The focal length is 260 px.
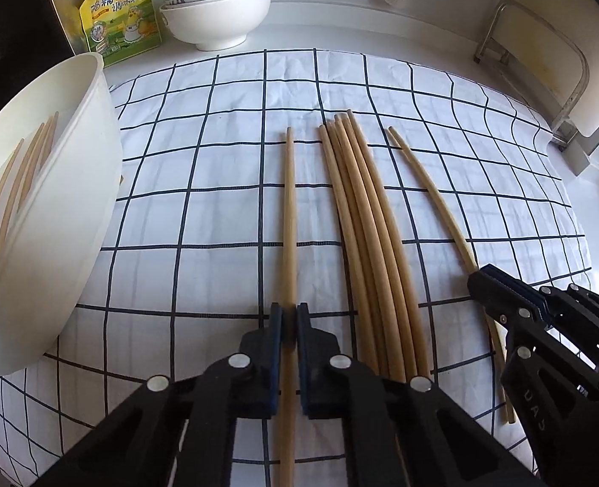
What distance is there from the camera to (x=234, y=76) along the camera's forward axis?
19.6 centimetres

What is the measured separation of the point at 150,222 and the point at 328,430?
0.15 meters

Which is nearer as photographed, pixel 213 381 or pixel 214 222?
pixel 213 381

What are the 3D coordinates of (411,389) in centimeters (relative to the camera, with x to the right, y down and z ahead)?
(3.5, 4.4, 6.5)

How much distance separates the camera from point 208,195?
5.97 inches

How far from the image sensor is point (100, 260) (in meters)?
0.13

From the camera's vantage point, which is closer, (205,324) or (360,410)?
(360,410)

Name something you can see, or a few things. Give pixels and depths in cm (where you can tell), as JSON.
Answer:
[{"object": "tub", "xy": [55, 232]}, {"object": "yellow pouch", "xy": [118, 16]}, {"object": "stacked bowls", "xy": [216, 7]}, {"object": "cloth", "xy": [221, 198], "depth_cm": 15.1}]

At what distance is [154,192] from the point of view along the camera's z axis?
152 mm

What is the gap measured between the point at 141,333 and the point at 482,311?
0.20 m

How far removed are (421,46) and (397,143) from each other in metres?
0.29

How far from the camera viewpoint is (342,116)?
188 millimetres

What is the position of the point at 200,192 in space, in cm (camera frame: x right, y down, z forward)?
(-6.1, -3.2, 15.2)

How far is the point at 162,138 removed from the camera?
173 mm

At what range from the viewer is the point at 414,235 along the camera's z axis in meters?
0.15

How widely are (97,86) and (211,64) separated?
5.42 inches

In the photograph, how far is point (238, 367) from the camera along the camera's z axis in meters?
0.07

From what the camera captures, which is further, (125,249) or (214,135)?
(214,135)
